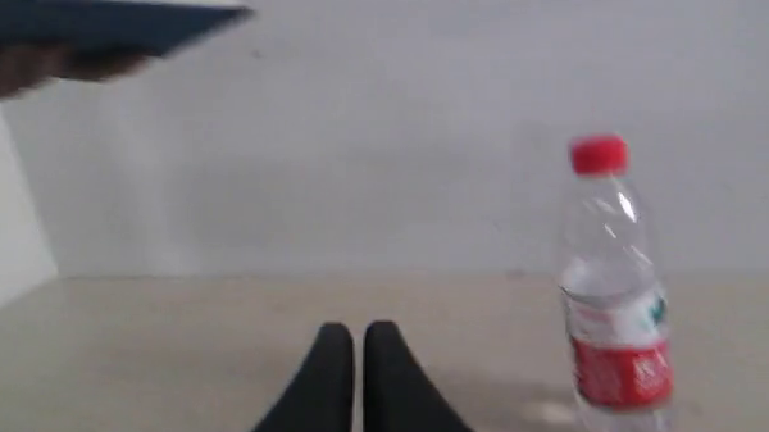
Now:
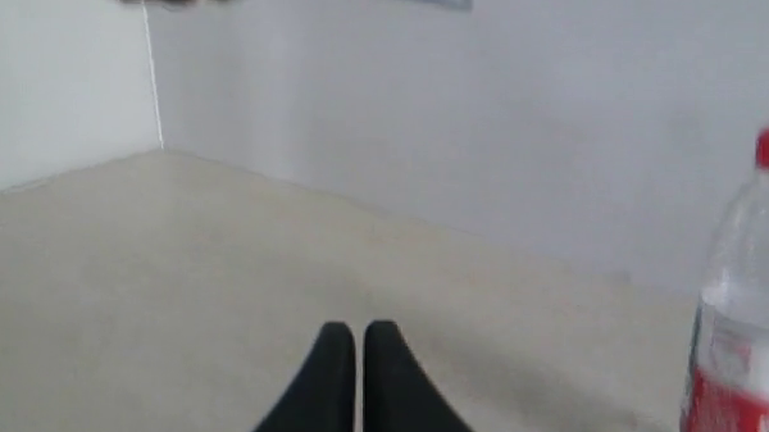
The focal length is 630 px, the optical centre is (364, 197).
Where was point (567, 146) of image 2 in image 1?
[433, 175]
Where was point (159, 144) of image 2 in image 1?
[54, 274]
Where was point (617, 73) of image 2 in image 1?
[454, 101]
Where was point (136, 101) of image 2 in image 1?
[13, 240]
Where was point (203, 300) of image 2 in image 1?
[124, 429]
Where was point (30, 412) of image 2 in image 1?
out of view
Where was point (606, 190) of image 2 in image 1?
[479, 205]
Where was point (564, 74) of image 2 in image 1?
[411, 113]
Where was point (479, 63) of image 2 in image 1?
[335, 120]
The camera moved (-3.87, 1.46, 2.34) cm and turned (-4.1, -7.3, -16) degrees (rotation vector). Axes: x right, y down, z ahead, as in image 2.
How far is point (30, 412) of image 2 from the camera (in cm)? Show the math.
Same point in image 1: out of view, so can't triangulate
Depth ≈ 49.9 cm
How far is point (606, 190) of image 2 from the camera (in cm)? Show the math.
Same point in image 1: (479, 205)
Lens distortion: small
With the camera's turn undone = (479, 205) rotated by (4.1, 7.3, 16) degrees = (563, 204)
Disparity in x = 563 - 606 = -43 px
Pixels from centre = 563 - 364 = 199 px
Depth = (focal length * move right - pixels from centre * move ahead) / disparity = (630 * (-3.87) - 199 * 2.34) / (-43) = (-2438.1 - 465.66) / (-43) = -2903.76 / (-43) = 67.5 cm
